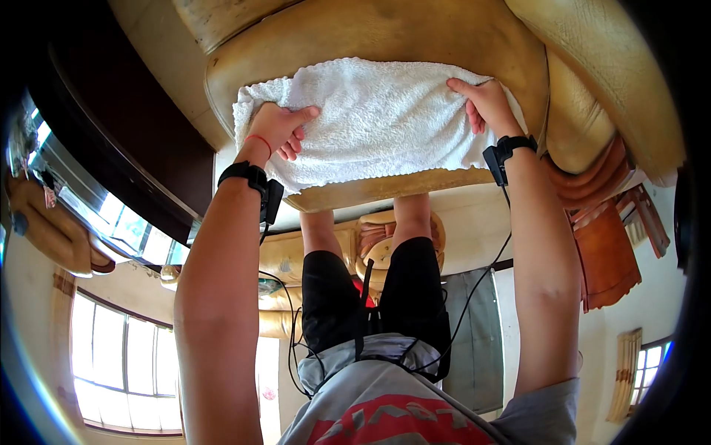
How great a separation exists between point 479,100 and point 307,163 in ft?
1.108

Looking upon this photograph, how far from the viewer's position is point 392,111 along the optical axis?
33.3 cm

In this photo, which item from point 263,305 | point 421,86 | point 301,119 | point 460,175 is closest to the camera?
point 421,86

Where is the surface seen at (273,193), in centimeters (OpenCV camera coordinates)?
(-10.9, -3.8, 32.3)

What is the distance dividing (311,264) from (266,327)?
1.787m

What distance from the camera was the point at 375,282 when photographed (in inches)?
44.50

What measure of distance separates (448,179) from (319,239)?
0.426 meters

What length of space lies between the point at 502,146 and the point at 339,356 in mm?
538

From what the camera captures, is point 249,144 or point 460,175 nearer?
point 249,144

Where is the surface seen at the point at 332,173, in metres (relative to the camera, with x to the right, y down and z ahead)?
(-0.030, -0.092, 0.451)

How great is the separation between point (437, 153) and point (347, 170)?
18.6 cm

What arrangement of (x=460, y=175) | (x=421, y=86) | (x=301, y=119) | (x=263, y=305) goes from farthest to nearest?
(x=263, y=305), (x=460, y=175), (x=301, y=119), (x=421, y=86)

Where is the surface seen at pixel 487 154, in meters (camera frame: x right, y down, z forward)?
(0.242, -0.111, 0.325)

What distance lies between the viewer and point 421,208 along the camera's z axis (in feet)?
2.274

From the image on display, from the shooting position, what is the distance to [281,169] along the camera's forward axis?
0.440m

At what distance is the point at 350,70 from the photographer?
26.8 cm

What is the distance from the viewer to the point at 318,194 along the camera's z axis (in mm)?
545

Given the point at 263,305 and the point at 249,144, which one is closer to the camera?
the point at 249,144

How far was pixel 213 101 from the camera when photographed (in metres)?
0.312

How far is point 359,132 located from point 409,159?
0.423ft

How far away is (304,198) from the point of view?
1.824ft

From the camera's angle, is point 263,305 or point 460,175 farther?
point 263,305

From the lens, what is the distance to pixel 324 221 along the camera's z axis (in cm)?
76.3
